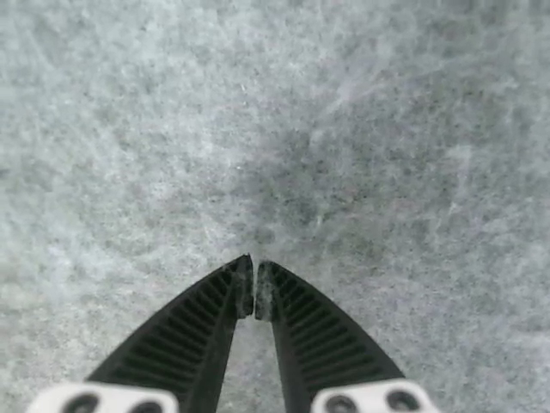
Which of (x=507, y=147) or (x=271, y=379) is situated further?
(x=271, y=379)

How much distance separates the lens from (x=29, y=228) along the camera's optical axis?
12.8cm

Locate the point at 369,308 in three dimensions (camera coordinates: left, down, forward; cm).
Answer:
(-3.4, 3.6, 13.2)

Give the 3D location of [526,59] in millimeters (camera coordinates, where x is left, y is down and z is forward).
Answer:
(-74, -41, 111)

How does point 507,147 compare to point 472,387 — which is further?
point 472,387

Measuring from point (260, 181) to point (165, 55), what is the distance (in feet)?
0.153

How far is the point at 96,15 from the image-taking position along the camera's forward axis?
4.45 inches

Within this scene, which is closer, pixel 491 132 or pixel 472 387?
pixel 491 132

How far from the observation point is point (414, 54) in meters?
0.112

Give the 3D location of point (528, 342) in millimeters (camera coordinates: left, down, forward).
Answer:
(-89, 48, 133)

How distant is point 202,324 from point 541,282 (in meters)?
0.111

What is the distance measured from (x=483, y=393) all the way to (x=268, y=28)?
5.62 inches

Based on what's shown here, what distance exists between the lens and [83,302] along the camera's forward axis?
0.134m

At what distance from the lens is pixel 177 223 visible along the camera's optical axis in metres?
0.126

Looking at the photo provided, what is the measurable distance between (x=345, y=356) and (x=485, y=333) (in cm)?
7.4

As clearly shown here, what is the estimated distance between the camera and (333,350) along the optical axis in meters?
0.088

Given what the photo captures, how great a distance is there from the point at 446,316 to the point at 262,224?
69 mm

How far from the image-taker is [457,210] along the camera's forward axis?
4.83 inches

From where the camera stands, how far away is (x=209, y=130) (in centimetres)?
12.0

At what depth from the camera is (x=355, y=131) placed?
118 mm
